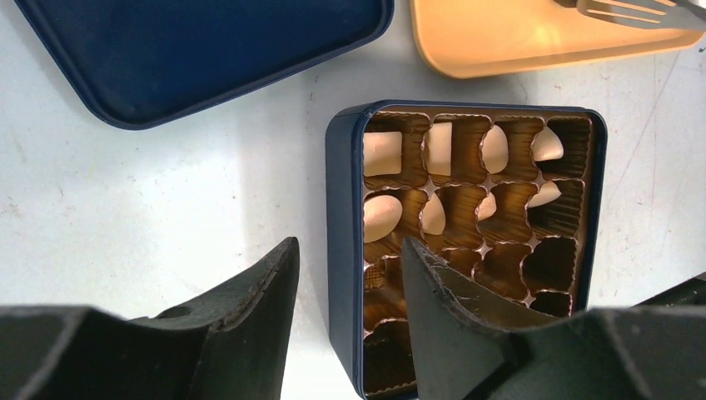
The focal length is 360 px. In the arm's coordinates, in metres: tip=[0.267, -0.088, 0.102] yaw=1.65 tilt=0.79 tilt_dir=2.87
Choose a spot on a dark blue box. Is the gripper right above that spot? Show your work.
Dark blue box: at (346, 127)
Going straight down, the gripper lands at: (304, 206)
Gap right in the image ≈ 0.017 m
Gap up in the image ≈ 0.051 m
Image right, in the arm's axes = (cos(yaw), sin(yaw)) = (cos(1.65), sin(1.65)) = (-0.079, 0.997)
Image up, in the arm's axes = (-sin(yaw), cos(yaw)) = (-0.997, -0.079)
Move = gap right · image right + gap up · image up = 0.017 · (-0.079, 0.997) + 0.051 · (-0.997, -0.079) = (-0.052, 0.013) m
Goal = tip + move = (0.267, -0.088) + (-0.052, 0.013) = (0.215, -0.075) m
Distance to move = √((-0.052)² + 0.013²) = 0.054 m
Lined up (within 0.02 m)? 0.054 ≥ 0.02, so no
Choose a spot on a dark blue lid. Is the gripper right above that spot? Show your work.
Dark blue lid: at (157, 58)
Going straight down, the gripper lands at: (304, 206)
Gap right in the image ≈ -0.080 m
Gap up in the image ≈ 0.088 m
Image right, in the arm's axes = (cos(yaw), sin(yaw)) = (cos(1.65), sin(1.65)) = (-0.079, 0.997)
Image up, in the arm's axes = (-sin(yaw), cos(yaw)) = (-0.997, -0.079)
Move = gap right · image right + gap up · image up = -0.080 · (-0.079, 0.997) + 0.088 · (-0.997, -0.079) = (-0.081, -0.087) m
Goal = tip + move = (0.267, -0.088) + (-0.081, -0.087) = (0.186, -0.175) m
Distance to move = √((-0.081)² + (-0.087)²) = 0.119 m
Lined up (within 0.02 m)? 0.119 ≥ 0.02, so no
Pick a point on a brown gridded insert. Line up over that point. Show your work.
Brown gridded insert: at (515, 252)
Going straight down, the gripper lands at: (304, 206)
Gap right in the image ≈ 0.151 m
Gap up in the image ≈ -0.037 m
Image right, in the arm's axes = (cos(yaw), sin(yaw)) = (cos(1.65), sin(1.65)) = (-0.079, 0.997)
Image up, in the arm's axes = (-sin(yaw), cos(yaw)) = (-0.997, -0.079)
Move = gap right · image right + gap up · image up = 0.151 · (-0.079, 0.997) + (-0.037) · (-0.997, -0.079) = (0.025, 0.153) m
Goal = tip + move = (0.267, -0.088) + (0.025, 0.153) = (0.292, 0.065) m
Distance to move = √(0.025² + 0.153²) = 0.155 m
Already lined up (within 0.02 m)? 0.155 ≥ 0.02, so no
